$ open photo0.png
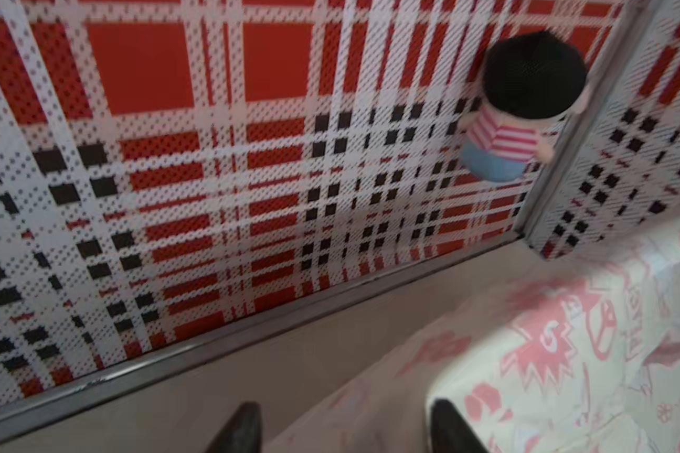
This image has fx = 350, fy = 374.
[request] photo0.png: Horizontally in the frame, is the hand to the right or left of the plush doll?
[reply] Left.
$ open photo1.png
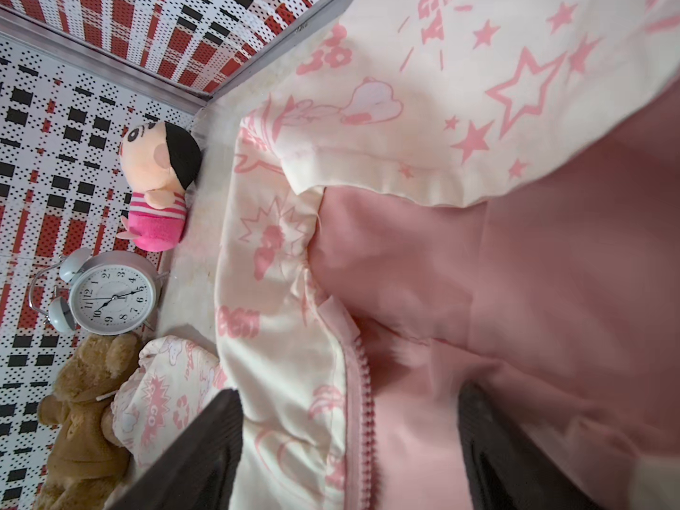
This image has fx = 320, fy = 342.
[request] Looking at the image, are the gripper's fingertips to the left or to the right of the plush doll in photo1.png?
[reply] Right.
